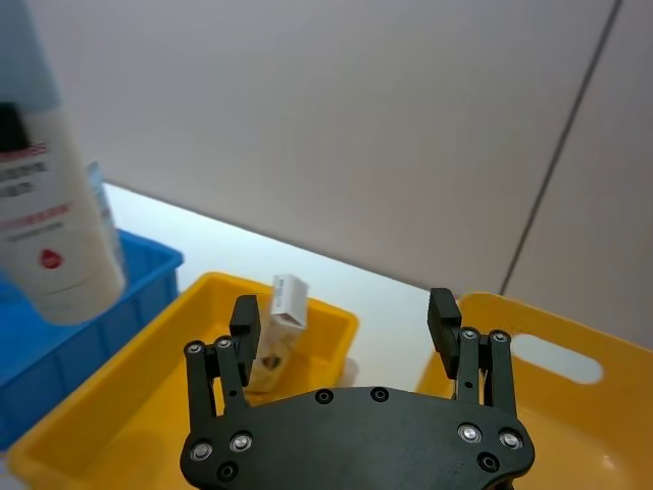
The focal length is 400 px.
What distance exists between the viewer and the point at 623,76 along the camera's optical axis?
36.7 centimetres

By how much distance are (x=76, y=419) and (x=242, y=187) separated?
412 mm

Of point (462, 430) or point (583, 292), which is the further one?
point (583, 292)

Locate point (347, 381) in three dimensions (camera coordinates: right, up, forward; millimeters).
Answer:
(21, -146, 428)

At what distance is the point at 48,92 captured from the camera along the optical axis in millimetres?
169

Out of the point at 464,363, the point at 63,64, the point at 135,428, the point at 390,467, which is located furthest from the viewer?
the point at 63,64

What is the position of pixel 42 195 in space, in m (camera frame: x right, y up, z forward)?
(-0.131, 0.022, 0.182)

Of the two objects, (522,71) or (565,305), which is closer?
(522,71)

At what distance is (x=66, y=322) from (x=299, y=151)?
1.304 ft

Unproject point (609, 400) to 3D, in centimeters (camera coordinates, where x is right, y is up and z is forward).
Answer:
(26.6, -14.8, 37.6)

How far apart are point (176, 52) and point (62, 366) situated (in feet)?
1.411

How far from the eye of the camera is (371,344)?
47.9 centimetres

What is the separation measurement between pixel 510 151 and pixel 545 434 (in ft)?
0.974

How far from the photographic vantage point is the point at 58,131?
0.581 feet

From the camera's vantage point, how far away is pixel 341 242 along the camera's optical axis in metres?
0.615

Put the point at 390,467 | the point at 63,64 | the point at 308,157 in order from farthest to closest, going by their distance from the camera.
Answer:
the point at 63,64, the point at 308,157, the point at 390,467

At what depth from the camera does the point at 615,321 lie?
0.497 m

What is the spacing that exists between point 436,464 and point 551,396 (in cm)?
37.5

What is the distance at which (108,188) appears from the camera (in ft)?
2.412

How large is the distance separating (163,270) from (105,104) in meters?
0.385

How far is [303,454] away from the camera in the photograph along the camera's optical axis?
0.102 m

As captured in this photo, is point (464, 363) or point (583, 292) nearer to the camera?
point (464, 363)

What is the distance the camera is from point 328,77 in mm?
493
